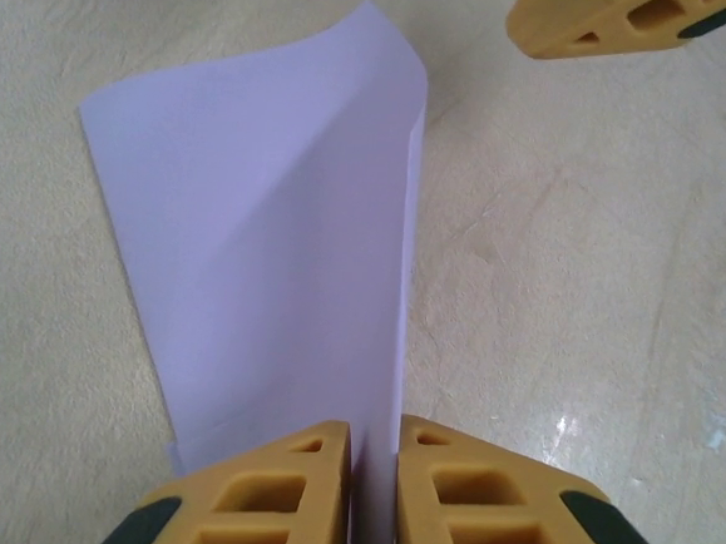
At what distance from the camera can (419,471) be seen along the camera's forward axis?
7.0cm

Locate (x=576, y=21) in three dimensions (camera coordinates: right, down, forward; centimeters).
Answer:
(4.9, -5.7, 11.0)

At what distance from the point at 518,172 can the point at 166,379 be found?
125 millimetres

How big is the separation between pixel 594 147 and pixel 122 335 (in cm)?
16.6

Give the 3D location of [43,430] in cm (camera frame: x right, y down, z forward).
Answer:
(-6.9, 3.4, 10.5)

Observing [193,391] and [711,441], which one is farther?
[711,441]

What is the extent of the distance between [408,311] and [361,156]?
0.149ft

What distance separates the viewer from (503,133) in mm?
171

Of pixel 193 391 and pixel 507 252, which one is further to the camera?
pixel 507 252

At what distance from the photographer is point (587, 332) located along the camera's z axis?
0.465ft

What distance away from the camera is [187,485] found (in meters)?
0.068

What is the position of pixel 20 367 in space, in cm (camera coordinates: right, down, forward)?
(-7.7, 2.2, 11.0)

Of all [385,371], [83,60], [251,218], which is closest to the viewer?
[385,371]

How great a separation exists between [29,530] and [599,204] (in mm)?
177

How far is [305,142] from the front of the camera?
0.469 feet

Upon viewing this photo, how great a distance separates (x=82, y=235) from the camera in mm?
126

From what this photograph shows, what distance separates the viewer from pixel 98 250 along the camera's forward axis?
125mm

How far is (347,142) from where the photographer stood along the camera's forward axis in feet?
0.463

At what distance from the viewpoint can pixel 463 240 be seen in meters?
0.148

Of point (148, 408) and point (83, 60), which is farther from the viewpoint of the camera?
point (83, 60)

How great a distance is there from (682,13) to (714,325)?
0.313ft

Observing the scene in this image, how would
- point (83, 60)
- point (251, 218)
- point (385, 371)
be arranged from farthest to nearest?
point (83, 60)
point (251, 218)
point (385, 371)

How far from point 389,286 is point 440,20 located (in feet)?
0.426
